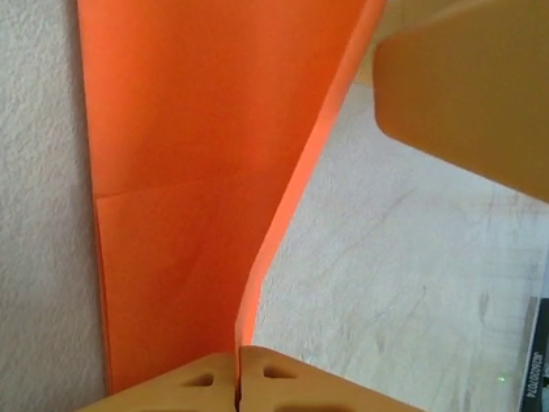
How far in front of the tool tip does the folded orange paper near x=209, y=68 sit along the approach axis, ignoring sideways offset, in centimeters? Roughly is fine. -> 2 cm
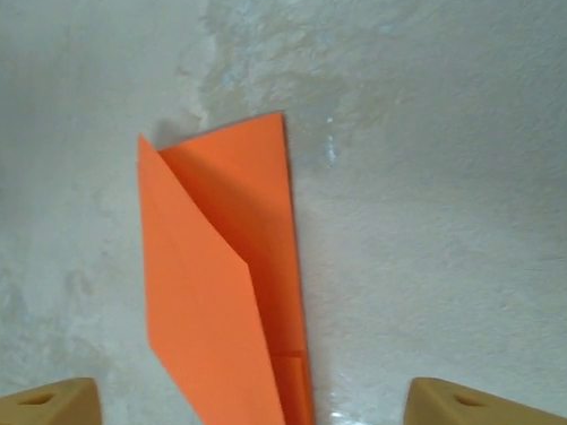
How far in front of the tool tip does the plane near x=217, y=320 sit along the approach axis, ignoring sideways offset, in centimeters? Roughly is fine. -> 9 cm
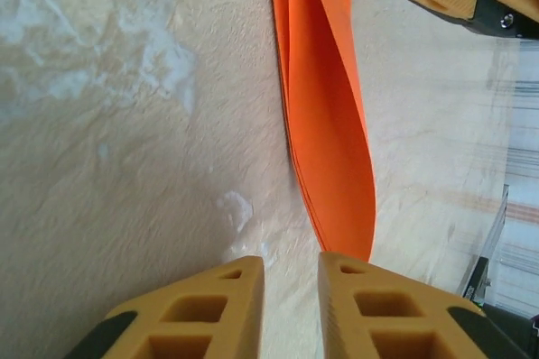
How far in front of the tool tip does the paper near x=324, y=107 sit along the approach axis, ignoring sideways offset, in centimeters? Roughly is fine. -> 4 cm
